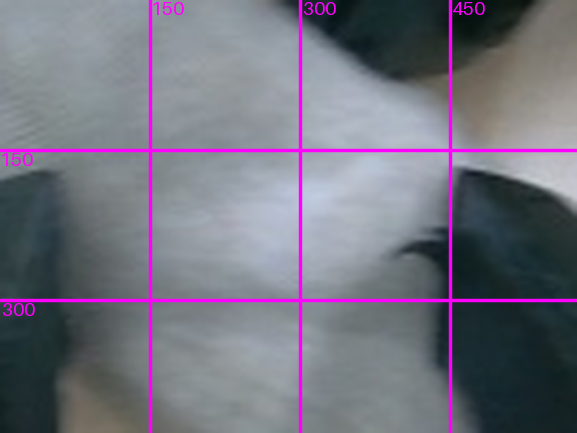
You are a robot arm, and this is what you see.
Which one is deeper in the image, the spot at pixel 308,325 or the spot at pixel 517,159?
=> spot at pixel 517,159
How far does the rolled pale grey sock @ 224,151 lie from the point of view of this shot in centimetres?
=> 10.5
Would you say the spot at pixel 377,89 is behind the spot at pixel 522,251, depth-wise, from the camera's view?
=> yes
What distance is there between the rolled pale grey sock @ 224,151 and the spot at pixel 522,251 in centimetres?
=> 3.4
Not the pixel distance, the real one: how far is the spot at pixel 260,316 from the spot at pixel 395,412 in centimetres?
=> 1.9
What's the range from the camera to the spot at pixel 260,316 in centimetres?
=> 10.9
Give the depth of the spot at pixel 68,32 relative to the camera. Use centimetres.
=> 9.7
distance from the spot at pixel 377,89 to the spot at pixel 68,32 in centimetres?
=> 3.5
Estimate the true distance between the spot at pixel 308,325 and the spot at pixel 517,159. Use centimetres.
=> 5.6
